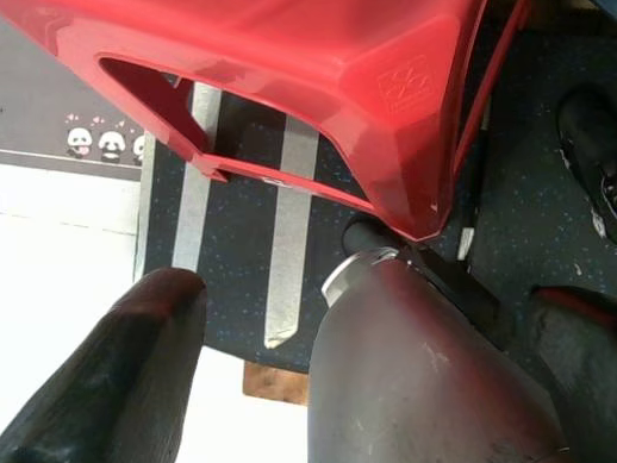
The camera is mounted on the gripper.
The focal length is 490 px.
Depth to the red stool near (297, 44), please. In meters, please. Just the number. 0.203
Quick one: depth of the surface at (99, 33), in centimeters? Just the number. 24.7
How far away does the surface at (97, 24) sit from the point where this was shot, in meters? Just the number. 0.235
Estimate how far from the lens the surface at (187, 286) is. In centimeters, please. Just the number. 8.8
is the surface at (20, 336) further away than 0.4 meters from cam Yes
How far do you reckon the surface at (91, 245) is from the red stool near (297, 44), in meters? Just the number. 0.640
